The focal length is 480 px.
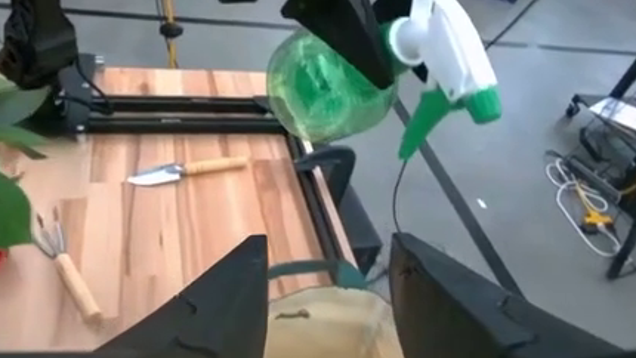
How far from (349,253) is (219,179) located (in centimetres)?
21.5

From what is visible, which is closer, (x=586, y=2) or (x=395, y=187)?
(x=395, y=187)

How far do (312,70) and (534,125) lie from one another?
2.711m

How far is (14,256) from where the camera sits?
52.2cm

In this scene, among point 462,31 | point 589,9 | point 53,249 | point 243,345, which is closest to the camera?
point 243,345

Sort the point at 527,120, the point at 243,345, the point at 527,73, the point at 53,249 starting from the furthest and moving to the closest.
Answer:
the point at 527,73
the point at 527,120
the point at 53,249
the point at 243,345

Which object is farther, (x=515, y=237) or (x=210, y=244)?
(x=515, y=237)

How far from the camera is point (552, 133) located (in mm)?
2704

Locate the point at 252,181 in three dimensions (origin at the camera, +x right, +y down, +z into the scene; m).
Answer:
(-0.097, 0.003, 0.699)

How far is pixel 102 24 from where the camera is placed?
2.510 m

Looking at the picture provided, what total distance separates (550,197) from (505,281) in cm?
64.9

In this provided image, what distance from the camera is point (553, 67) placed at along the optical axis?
131.61 inches

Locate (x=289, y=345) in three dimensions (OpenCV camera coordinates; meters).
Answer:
(-0.026, 0.147, 0.424)

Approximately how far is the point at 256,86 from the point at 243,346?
2.708 feet

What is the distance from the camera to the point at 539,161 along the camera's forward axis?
2.470 m

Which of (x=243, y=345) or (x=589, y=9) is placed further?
(x=589, y=9)

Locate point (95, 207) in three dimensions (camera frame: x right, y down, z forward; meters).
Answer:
(-0.286, 0.037, 0.597)

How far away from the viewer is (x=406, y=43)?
265 mm

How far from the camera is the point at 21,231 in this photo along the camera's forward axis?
167 millimetres

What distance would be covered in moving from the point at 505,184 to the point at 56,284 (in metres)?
2.107

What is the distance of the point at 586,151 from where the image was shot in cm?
262.3

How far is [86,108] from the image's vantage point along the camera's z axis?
68.9cm

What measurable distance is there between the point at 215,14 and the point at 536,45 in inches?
91.48
